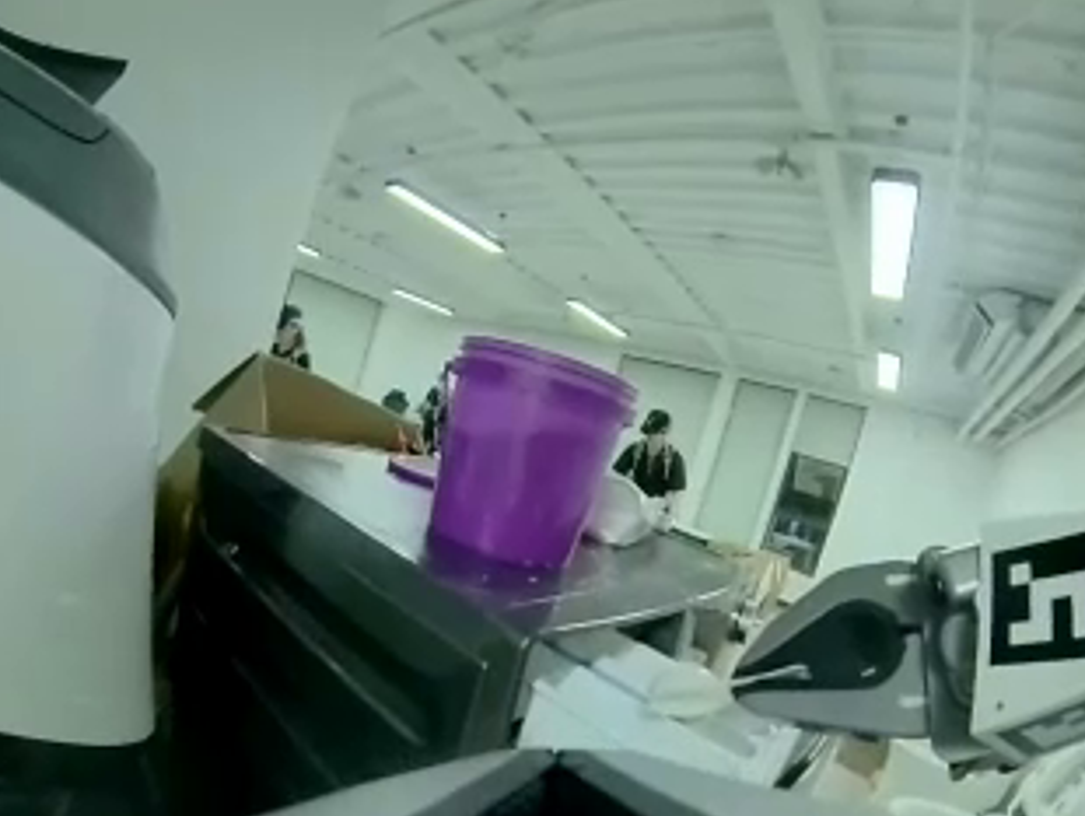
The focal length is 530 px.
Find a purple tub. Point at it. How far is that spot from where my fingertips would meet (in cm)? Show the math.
Where the fingertips would meet: at (580, 730), depth ≈ 11.0 cm
Purple tub: at (526, 457), depth ≈ 40.6 cm
Ahead = object depth − fingertip depth = 40.6 − 11.0 = 29.6 cm
Right of the fingertips ≈ -2.2 cm
Down from the fingertips ≈ -7.7 cm
Distance = √(ahead² + right² + down²) = √(29.6² + (-2.2)² + (-7.7)²) = 30.7 cm
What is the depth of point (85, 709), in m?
0.22
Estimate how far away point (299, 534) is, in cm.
41.4
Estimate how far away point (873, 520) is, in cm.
407.9
